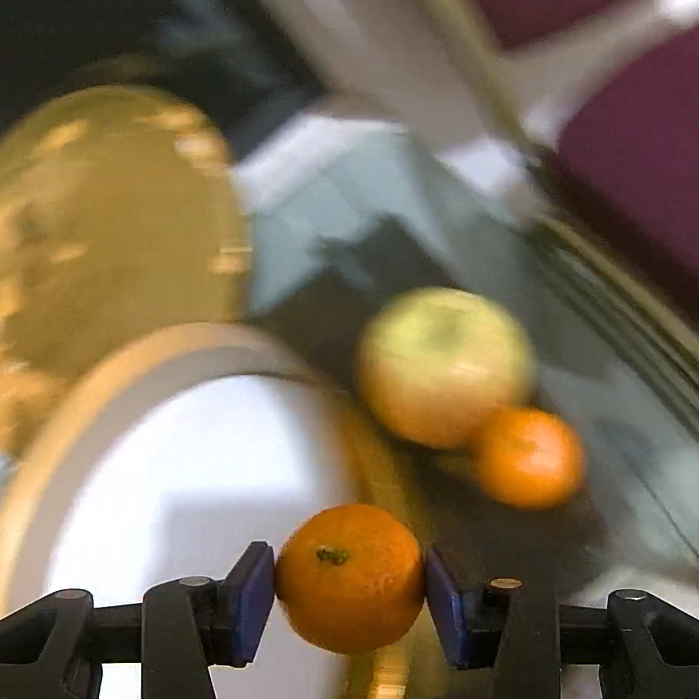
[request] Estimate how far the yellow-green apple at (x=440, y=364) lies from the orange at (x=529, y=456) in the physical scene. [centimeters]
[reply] 5.8
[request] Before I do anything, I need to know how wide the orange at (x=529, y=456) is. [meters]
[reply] 0.053
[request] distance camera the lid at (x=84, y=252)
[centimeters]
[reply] 42.0
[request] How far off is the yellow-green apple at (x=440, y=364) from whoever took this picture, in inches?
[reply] 10.2
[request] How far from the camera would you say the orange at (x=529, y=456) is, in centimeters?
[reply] 24.7
